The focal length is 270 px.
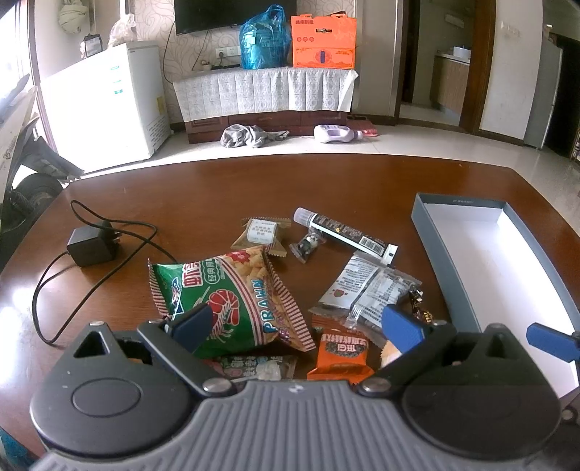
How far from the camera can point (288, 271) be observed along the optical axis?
30.3cm

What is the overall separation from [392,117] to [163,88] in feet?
6.258

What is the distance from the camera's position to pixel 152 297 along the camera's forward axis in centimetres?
28.3

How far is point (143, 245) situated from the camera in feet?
1.132

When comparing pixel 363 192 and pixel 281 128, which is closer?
pixel 363 192

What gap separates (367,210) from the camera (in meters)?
0.401

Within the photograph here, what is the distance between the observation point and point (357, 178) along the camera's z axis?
46.9 centimetres

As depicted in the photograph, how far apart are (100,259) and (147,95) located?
1692mm

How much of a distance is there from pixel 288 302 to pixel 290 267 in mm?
81

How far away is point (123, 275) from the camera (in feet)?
0.998

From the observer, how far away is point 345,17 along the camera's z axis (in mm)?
1164

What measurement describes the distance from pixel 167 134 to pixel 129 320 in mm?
2031

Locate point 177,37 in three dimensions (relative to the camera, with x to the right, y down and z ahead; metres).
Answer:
(-0.883, -1.580, 1.474)

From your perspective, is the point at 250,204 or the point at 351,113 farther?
the point at 351,113

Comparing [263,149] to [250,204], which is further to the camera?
[263,149]

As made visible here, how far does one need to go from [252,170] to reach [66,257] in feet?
1.235

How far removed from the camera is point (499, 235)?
32.1cm

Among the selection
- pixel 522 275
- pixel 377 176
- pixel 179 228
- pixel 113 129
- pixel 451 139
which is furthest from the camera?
pixel 451 139

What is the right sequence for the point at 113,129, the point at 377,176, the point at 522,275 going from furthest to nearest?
the point at 113,129, the point at 377,176, the point at 522,275

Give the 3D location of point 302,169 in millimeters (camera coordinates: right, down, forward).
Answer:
(18, -137, 492)

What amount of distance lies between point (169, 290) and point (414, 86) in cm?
371.9

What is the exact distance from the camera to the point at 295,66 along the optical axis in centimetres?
145.6

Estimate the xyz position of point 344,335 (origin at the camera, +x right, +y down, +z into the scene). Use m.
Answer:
(0.045, 0.080, 0.222)
